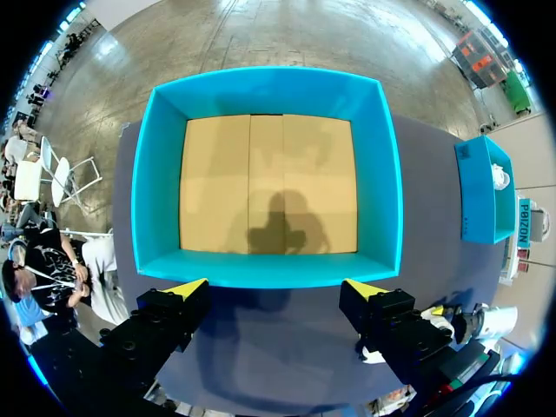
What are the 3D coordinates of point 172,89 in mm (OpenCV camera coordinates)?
(-172, -205, 216)

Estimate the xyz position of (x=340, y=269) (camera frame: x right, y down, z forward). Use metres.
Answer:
(0.089, 0.080, 0.239)

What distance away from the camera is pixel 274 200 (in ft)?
1.111

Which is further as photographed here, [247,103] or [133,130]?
[133,130]

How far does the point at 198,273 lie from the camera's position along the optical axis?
0.727ft

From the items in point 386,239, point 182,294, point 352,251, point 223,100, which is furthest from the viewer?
point 352,251

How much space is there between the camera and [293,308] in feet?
1.125

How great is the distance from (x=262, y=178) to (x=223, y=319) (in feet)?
1.015

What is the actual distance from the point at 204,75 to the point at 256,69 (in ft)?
0.260

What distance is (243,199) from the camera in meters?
0.338

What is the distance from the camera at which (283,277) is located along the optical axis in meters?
0.220

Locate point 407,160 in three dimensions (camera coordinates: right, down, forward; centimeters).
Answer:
(31.5, -12.6, 34.6)

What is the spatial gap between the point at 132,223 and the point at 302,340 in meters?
0.406

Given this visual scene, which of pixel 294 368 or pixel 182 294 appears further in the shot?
pixel 294 368

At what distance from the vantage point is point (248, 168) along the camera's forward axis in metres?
0.338

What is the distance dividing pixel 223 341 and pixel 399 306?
1.382ft

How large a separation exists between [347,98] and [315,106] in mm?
64

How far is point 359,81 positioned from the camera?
206 millimetres

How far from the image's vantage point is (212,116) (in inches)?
13.20

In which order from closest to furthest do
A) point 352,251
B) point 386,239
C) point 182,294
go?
point 182,294 → point 386,239 → point 352,251

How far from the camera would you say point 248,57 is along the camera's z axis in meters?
1.004

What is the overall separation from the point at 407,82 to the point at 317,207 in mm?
1781

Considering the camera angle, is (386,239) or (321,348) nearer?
(386,239)
